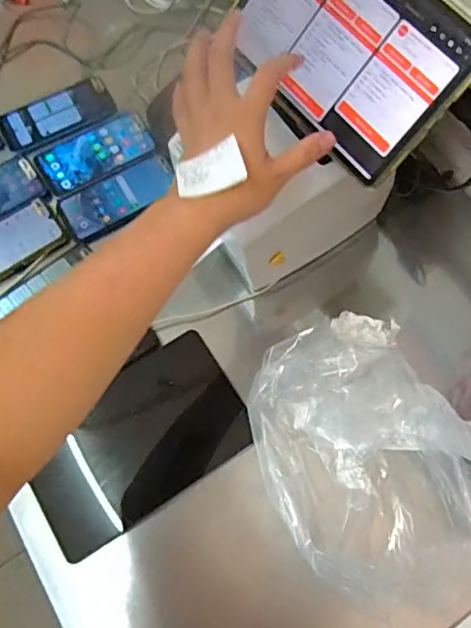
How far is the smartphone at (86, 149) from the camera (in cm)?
77.5
